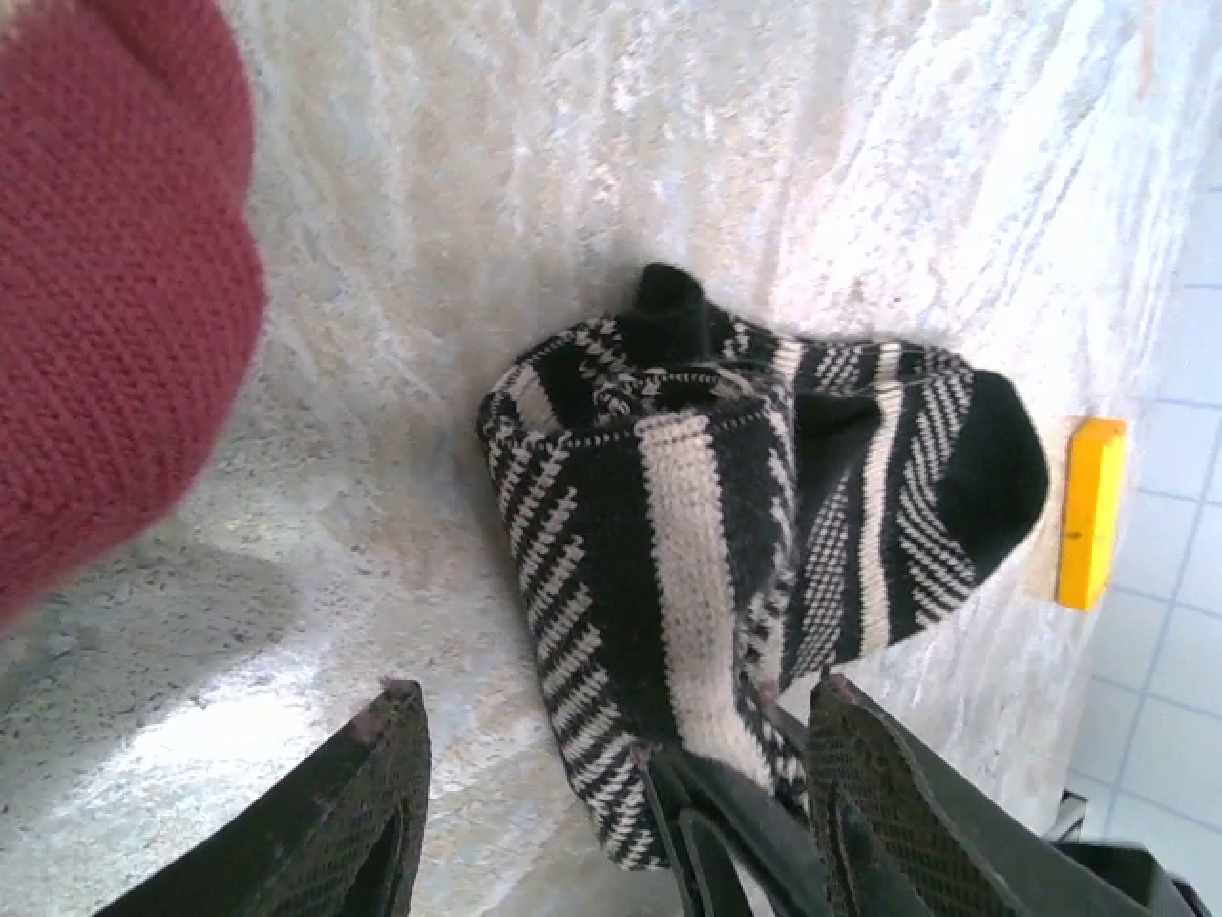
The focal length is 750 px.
Input: Can you tell me whether the yellow block or the knit at (x=128, y=258) is closer to the camera? Tell me briefly.
Output: The knit is in front.
Input: how long is the thing, the yellow block
I need it in inches. Tell me briefly.
Output: Maybe 3.7 inches.
Input: how far between the yellow block at (x=1096, y=447) and the knit at (x=128, y=258)
I need it in inches. Tell me briefly.
Output: Roughly 15.1 inches.
